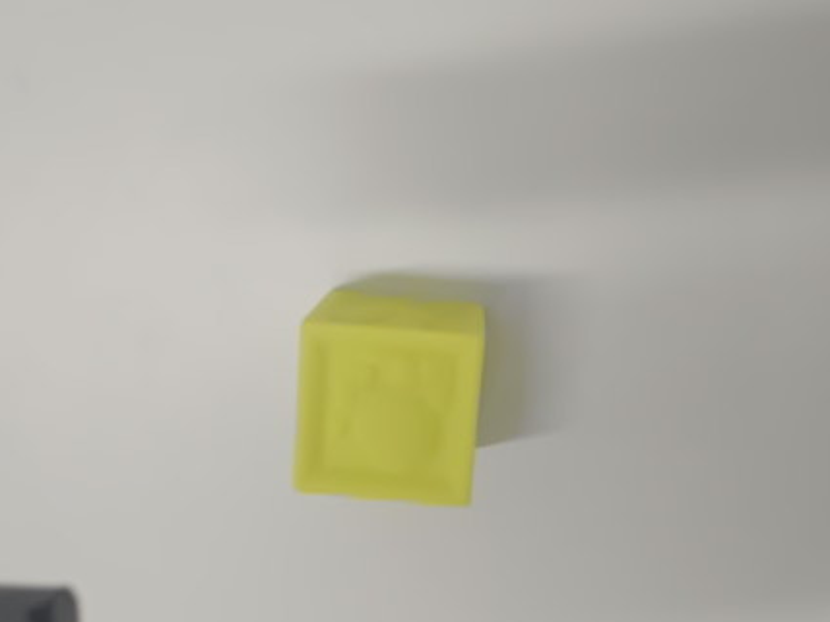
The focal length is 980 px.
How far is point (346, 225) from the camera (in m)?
0.330
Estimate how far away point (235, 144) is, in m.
0.323
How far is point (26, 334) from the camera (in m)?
0.340
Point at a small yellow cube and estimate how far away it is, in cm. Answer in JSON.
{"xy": [388, 365], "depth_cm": 29.3}
